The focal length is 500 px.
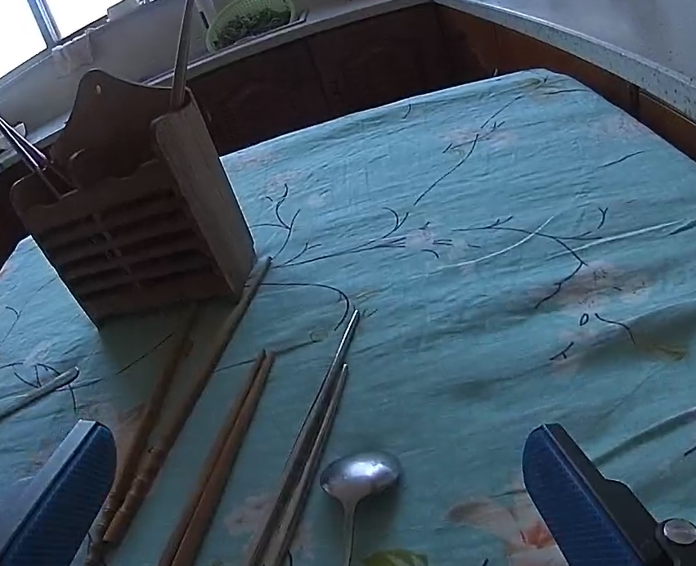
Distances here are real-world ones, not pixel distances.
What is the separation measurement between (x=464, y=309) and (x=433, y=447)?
0.295ft

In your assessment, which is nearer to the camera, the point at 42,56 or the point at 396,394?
the point at 396,394

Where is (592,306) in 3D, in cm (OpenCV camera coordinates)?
(13.2, 1.3, 24.8)

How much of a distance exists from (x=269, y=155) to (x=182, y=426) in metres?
0.37

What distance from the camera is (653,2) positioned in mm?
555

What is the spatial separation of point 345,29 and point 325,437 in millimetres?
1244

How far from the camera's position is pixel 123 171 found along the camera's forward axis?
0.33 meters

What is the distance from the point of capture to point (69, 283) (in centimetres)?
36.2

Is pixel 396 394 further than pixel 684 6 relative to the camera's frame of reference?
No

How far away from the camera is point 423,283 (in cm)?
30.8

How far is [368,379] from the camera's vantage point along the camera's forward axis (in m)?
0.26

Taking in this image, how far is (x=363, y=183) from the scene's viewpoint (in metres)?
0.44

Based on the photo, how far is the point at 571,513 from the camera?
0.09 meters

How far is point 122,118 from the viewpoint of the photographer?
336 mm

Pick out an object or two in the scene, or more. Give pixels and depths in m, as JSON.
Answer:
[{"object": "wooden holder", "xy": [134, 228], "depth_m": 0.323}, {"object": "spoon", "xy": [353, 476], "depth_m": 0.208}]

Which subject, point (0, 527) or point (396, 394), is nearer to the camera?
point (0, 527)

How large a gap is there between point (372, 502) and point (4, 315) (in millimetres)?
485

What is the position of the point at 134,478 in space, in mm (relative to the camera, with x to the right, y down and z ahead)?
(-116, 109, 245)
